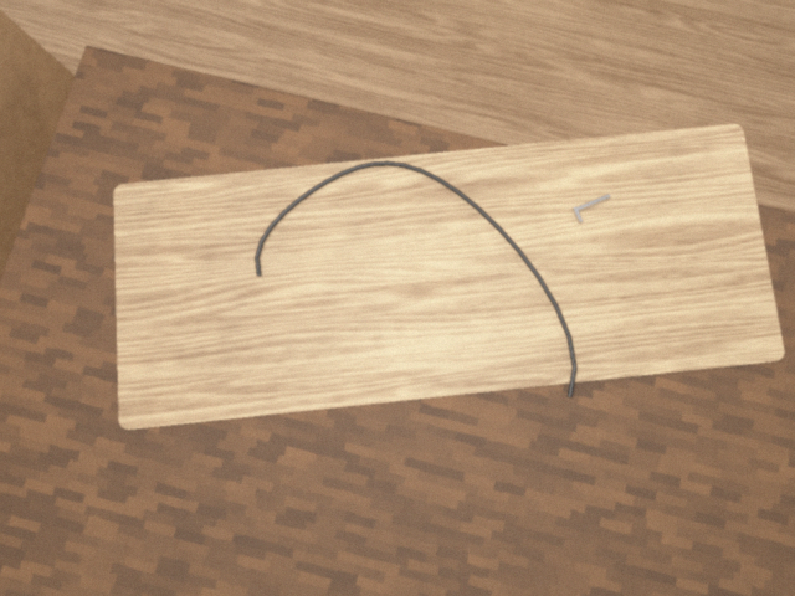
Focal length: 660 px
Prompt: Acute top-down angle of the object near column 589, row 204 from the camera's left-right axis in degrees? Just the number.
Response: 22

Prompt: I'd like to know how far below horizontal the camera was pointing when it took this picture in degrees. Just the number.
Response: 80

